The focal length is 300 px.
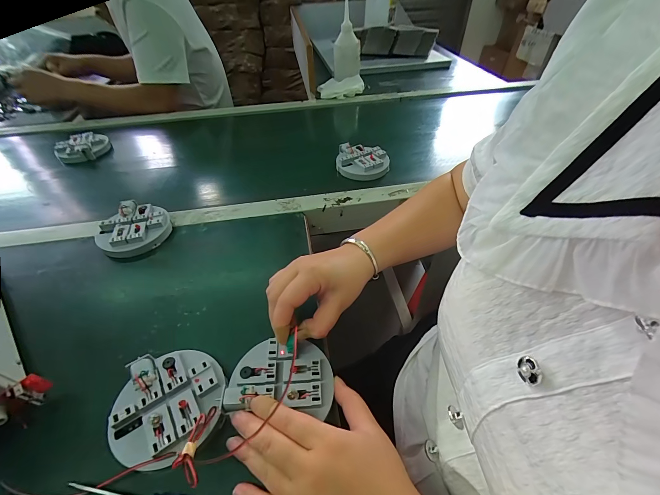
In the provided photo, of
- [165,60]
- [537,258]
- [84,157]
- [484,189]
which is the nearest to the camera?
[537,258]

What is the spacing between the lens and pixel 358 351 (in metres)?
1.024

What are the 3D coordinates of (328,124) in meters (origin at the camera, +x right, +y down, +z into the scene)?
(-0.003, -0.366, 0.885)

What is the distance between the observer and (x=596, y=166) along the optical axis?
0.182 m

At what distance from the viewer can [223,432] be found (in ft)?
0.928

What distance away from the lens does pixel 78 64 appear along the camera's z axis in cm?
100.3

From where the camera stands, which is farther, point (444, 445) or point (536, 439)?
point (444, 445)

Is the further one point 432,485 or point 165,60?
point 165,60

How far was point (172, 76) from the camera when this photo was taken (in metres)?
0.856

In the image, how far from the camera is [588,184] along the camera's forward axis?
0.184 m

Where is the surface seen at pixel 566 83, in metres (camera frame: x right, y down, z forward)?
(0.153, -0.106, 0.193)

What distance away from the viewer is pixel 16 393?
0.887ft

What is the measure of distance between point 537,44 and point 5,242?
9.190ft

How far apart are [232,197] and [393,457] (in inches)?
37.06

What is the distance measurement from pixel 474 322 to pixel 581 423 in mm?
80

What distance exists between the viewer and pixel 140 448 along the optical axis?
258mm

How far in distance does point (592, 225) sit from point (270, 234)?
1.229ft

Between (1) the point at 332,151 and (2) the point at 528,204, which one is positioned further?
(1) the point at 332,151

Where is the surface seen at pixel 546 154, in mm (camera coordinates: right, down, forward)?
(146, -62, 201)

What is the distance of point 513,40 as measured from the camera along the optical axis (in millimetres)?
2167

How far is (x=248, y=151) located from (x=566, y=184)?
86.4 centimetres

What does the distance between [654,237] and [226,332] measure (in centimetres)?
36.7

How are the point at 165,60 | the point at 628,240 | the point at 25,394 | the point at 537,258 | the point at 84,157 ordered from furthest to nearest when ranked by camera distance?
the point at 165,60, the point at 84,157, the point at 25,394, the point at 537,258, the point at 628,240
